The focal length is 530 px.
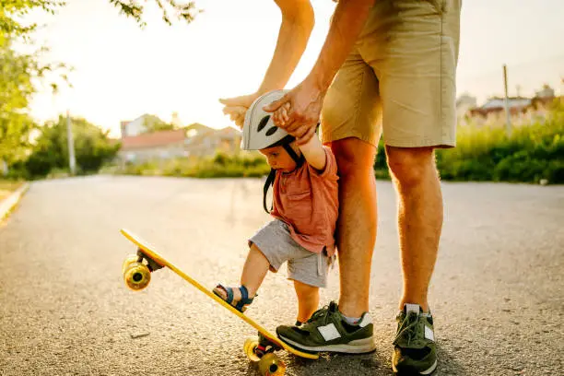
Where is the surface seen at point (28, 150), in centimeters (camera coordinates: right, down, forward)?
(-903, -133, 1883)

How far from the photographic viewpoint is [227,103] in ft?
7.64

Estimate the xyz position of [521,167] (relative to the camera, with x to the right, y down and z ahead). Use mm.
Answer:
(4754, -412, 10523)

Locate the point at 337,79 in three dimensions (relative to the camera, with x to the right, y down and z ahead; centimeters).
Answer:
(25, -48, 235)

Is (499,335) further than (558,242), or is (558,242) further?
(558,242)

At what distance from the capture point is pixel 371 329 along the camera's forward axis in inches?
84.7

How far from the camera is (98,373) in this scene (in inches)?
79.5

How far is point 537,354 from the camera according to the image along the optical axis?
2043mm

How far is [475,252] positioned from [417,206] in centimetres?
233

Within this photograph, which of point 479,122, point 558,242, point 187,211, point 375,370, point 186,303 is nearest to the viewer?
point 375,370

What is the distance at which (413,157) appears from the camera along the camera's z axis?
207cm

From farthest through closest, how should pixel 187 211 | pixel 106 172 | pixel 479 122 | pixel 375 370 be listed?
pixel 106 172 > pixel 479 122 > pixel 187 211 > pixel 375 370

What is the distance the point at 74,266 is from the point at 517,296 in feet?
10.6

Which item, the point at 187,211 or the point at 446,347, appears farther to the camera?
the point at 187,211

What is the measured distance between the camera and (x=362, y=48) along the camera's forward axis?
220 centimetres

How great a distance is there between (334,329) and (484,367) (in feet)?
1.87

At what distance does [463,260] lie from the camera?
390 cm

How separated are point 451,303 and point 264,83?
4.94 ft

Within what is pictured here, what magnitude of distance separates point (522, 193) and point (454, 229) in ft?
11.4

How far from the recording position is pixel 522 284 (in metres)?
3.12

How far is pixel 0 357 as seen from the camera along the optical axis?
2.23 m

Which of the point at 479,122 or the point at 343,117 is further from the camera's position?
the point at 479,122

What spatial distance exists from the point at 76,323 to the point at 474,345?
74.8 inches
